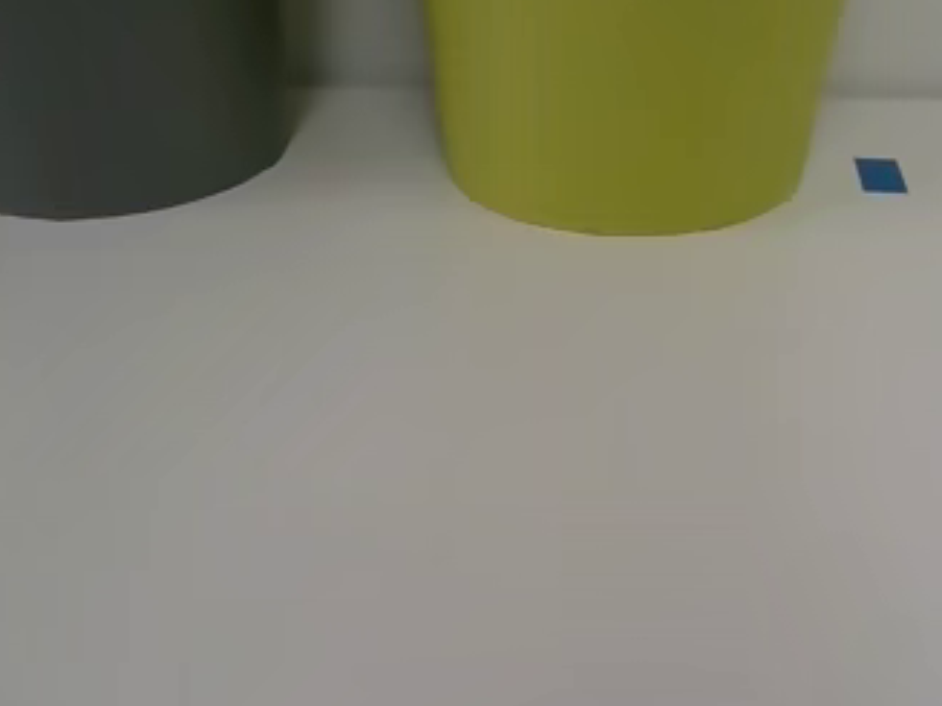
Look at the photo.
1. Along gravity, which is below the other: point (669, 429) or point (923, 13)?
point (669, 429)
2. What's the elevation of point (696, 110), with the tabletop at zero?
2.0in
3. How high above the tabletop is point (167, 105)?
1.7in
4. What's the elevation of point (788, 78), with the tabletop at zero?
2.3in
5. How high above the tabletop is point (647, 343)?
0.0in
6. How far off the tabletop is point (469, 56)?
2.4in
